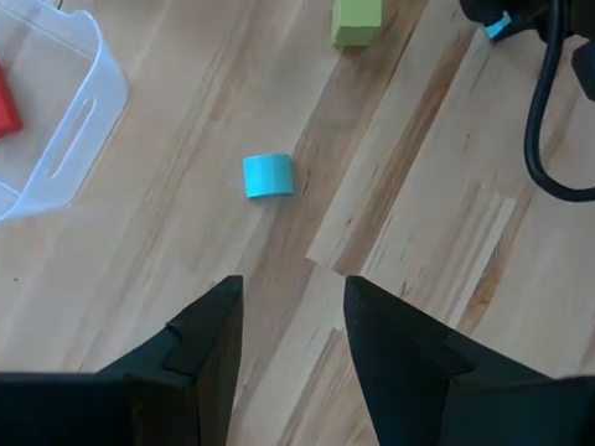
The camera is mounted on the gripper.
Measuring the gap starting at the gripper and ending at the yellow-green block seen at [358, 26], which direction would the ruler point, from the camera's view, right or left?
right
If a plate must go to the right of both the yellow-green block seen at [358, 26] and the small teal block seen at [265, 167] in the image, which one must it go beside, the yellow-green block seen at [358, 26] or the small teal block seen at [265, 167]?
the yellow-green block
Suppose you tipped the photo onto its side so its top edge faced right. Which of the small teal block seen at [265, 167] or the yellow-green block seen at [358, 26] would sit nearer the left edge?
the small teal block
